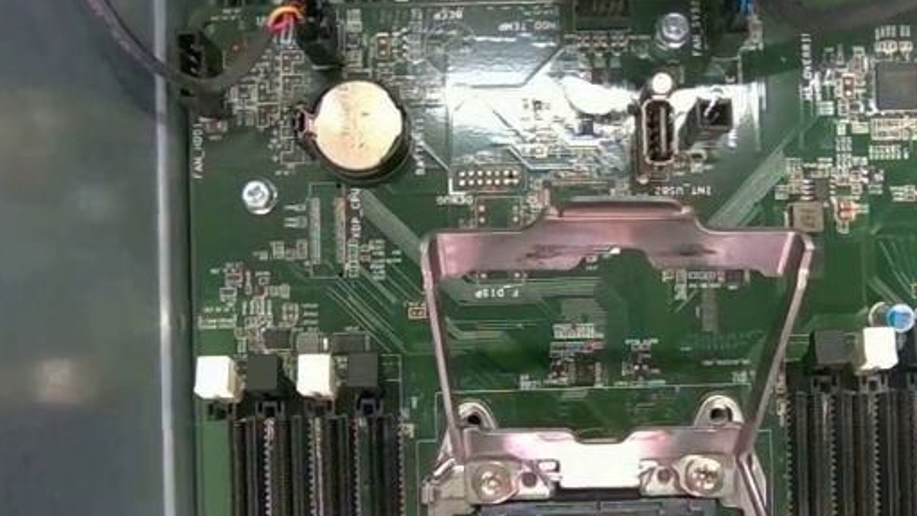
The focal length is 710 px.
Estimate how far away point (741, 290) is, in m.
0.162
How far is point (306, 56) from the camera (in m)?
0.157
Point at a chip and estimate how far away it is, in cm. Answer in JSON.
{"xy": [898, 90], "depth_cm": 16.3}
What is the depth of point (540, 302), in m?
0.162
